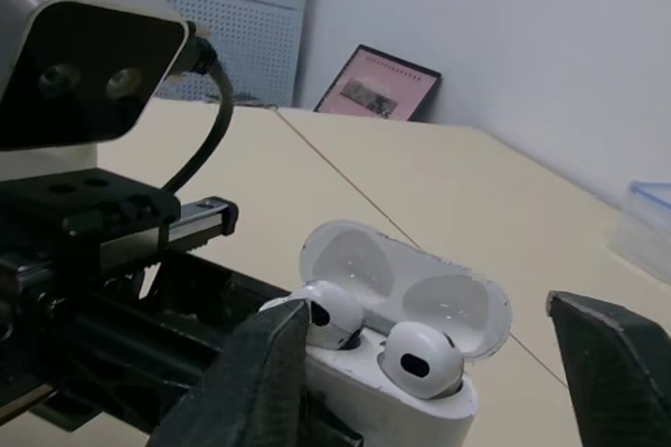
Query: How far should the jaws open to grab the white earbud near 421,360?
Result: 1.7 cm.
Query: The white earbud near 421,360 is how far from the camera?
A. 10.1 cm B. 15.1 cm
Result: A
